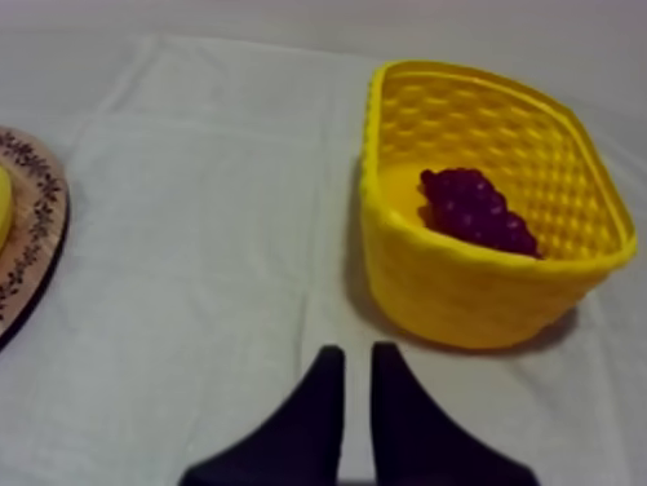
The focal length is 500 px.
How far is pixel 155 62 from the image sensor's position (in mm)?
547

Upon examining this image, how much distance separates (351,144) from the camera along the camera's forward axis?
0.471 m

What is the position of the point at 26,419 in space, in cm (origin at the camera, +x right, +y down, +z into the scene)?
(-18.7, 10.7, 25.8)

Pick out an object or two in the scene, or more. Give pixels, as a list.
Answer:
- yellow plastic mesh basket [473,295]

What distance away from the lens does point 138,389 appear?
28.4 cm

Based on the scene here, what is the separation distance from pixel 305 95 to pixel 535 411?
387mm

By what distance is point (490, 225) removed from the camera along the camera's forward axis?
0.342m

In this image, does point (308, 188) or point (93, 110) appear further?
point (93, 110)

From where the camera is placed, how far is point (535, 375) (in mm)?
315

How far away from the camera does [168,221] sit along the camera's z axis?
1.255 feet

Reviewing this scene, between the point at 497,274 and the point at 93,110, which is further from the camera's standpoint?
the point at 93,110

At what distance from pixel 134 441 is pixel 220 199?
0.208 m

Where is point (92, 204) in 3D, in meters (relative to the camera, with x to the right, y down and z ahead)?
(-0.194, -0.032, 0.388)

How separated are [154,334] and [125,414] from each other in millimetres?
60

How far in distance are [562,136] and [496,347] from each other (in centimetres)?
19.5

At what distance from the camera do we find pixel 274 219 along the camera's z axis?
39.5cm

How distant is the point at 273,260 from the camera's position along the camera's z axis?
1.201 ft

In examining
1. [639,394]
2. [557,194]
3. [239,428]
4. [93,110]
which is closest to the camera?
[239,428]
